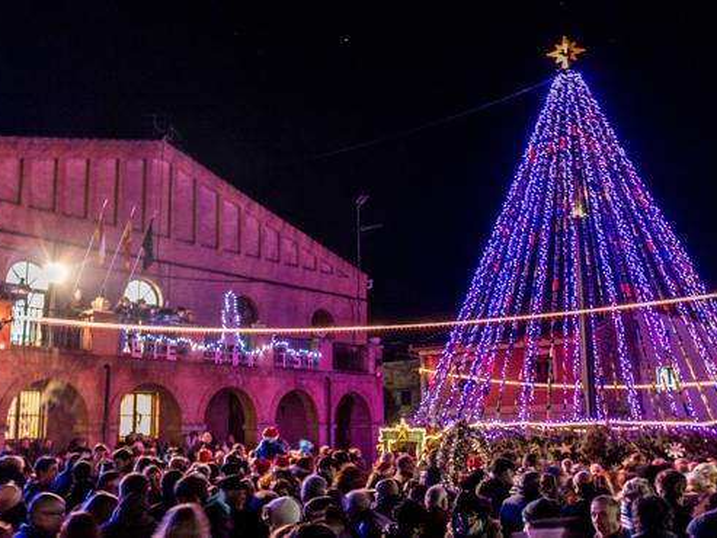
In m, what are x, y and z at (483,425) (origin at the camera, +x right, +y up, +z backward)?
(2.62, -3.28, -17.30)

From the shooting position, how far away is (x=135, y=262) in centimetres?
2456

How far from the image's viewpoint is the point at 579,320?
71.4 feet

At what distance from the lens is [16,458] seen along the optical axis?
7831mm

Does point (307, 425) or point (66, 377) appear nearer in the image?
point (66, 377)

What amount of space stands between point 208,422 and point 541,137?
45.7ft

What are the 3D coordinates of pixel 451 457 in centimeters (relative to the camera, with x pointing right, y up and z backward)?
(149, -302, -1323)

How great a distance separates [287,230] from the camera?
30.4 meters

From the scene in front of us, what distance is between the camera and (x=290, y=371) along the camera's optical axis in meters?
26.8

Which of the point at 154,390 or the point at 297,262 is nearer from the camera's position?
the point at 154,390

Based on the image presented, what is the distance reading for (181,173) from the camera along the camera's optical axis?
2674 centimetres

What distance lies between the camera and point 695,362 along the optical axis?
37850 mm

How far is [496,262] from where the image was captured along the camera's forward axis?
2146cm

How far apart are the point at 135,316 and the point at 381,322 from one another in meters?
24.2

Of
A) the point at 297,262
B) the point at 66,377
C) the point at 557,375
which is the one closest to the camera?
the point at 66,377

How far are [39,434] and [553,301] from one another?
1387 cm

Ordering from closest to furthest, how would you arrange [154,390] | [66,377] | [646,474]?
[646,474], [66,377], [154,390]

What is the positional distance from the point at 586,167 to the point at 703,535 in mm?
17348

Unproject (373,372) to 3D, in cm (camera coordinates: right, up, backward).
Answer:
(54, -386, -3053)

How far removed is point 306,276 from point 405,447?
1305cm

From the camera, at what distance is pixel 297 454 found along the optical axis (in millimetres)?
12085

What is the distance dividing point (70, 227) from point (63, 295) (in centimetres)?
206
